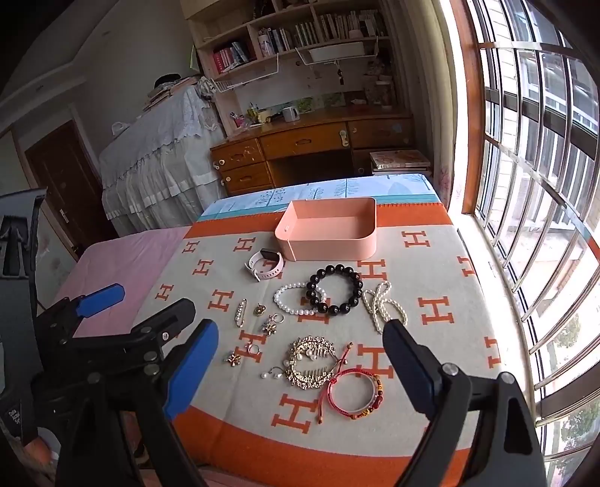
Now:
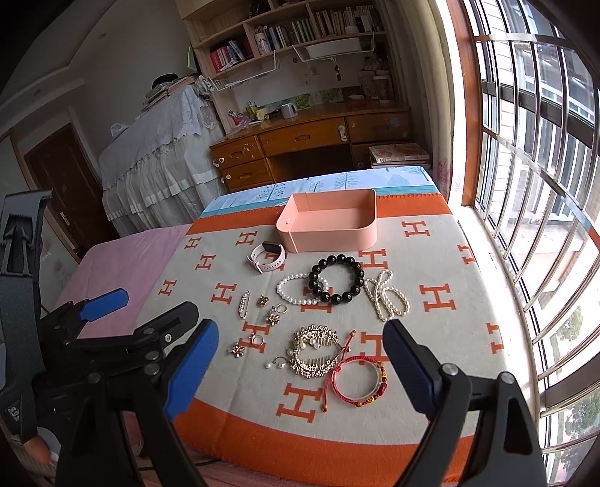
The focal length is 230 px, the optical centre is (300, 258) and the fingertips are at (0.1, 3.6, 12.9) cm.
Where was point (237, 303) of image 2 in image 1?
[233, 311]
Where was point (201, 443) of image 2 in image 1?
[195, 451]
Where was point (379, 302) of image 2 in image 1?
[377, 314]
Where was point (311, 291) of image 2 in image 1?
[309, 301]
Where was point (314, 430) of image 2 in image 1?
[309, 441]
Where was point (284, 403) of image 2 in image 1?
[280, 413]
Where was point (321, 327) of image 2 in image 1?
[318, 338]
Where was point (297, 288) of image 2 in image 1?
[295, 297]
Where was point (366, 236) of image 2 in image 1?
[366, 246]
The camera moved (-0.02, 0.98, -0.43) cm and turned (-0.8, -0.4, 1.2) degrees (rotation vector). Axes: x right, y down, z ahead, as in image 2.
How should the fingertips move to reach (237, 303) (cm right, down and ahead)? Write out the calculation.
In image 1: (233, 311)
Lens distortion: small
Without the rotation = (233, 311) rotated by (0.8, 0.4, -1.2) degrees = (236, 309)
Disparity in y = 309 - 303 = 6 px, too small to triangulate
Depth by eye ≈ 37.0 cm
Right of the camera ≈ -10.7 cm
Down from the camera ≈ 7.6 cm
Offset = (right, down, depth) - fingertips = (-10.7, 7.6, 37.0) - (0.1, 3.6, 12.9) = (-10.8, 4.0, 24.1) cm
Between the fingers? no
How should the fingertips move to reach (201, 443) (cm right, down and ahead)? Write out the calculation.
In image 1: (195, 451)
Lens distortion: too large to triangulate
Depth by eye ≈ 20.6 cm
Right of the camera ≈ -13.2 cm
Down from the camera ≈ 24.5 cm
Offset = (right, down, depth) - fingertips = (-13.2, 24.5, 20.6) - (0.1, 3.6, 12.9) = (-13.3, 20.9, 7.7) cm
Between the fingers? no
